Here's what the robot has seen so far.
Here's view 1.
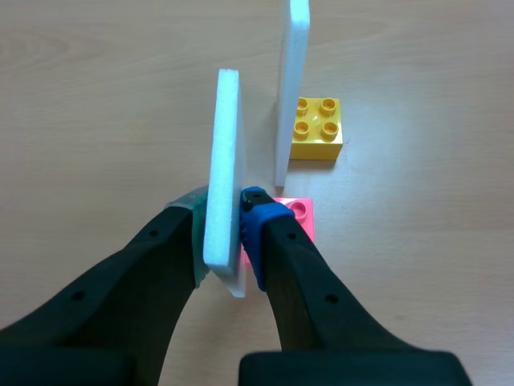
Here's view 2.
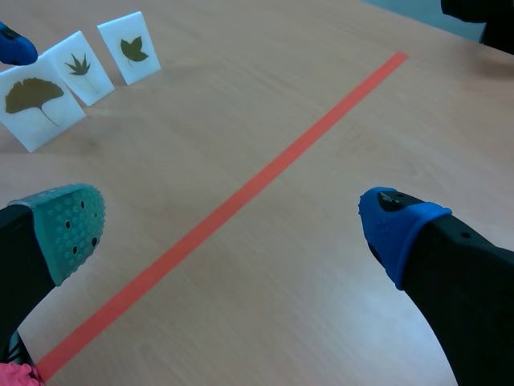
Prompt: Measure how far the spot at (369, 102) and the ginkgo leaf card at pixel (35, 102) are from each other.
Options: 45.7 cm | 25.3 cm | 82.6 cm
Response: 45.7 cm

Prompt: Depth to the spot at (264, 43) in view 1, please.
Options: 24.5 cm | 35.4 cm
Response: 24.5 cm

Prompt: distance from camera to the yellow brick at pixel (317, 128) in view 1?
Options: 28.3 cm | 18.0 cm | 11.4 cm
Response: 18.0 cm

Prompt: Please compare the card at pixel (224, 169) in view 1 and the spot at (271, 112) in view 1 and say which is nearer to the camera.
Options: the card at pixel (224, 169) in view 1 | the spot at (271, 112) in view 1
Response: the card at pixel (224, 169) in view 1

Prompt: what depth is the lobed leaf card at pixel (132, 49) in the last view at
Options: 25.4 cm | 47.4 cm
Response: 47.4 cm

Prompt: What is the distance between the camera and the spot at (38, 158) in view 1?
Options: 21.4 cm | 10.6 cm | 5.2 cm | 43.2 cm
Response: 21.4 cm

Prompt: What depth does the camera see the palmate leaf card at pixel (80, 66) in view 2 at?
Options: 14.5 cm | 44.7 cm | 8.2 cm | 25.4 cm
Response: 44.7 cm

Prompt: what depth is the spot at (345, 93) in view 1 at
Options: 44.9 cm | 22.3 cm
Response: 22.3 cm

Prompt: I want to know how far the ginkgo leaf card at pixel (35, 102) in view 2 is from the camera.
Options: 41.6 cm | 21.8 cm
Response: 41.6 cm

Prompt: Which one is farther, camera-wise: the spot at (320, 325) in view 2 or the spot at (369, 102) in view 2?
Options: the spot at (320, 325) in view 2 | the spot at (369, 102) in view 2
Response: the spot at (369, 102) in view 2

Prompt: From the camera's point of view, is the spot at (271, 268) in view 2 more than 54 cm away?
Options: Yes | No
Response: No

